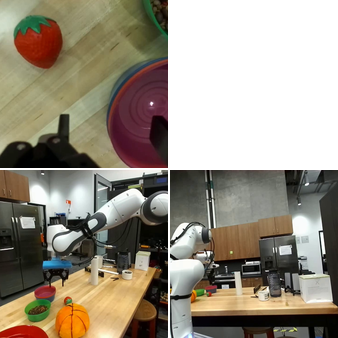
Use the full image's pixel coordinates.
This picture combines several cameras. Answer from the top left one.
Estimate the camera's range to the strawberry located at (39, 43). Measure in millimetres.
184 mm
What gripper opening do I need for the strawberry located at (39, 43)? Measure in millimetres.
45 mm
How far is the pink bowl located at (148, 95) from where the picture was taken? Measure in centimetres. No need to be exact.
24 cm
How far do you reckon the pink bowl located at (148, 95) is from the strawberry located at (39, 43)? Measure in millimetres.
134 mm
